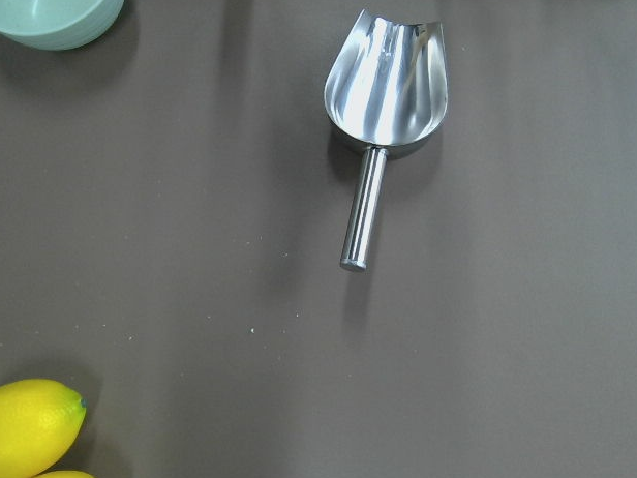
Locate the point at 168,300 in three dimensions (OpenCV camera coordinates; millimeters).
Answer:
(-121, 50, 386)

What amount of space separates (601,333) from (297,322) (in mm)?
235

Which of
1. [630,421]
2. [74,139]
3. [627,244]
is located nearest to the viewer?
[630,421]

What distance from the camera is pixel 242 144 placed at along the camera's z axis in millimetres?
413

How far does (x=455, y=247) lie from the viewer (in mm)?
385

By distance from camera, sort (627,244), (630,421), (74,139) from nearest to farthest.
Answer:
(630,421) → (627,244) → (74,139)

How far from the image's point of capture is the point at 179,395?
369mm

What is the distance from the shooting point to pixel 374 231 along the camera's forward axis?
0.391 metres

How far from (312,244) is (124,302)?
15.9 centimetres

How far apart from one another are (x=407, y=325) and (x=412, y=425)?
0.243ft

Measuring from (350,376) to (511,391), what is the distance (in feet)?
0.400

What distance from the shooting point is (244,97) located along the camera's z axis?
0.423 meters

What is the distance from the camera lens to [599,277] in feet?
1.228

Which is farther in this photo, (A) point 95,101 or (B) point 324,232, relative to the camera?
(A) point 95,101

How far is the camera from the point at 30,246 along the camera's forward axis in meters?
0.401

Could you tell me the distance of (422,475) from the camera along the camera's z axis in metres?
0.349

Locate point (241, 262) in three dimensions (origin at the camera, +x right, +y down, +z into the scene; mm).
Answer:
(-63, 19, 390)

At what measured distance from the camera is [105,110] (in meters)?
0.426

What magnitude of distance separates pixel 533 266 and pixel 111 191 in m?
0.354

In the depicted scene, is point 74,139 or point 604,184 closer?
point 604,184

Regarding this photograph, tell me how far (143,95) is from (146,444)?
11.49 inches

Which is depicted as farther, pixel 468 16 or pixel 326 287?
pixel 468 16

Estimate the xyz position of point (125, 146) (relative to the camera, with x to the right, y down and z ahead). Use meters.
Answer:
(-0.168, -0.081, 0.417)
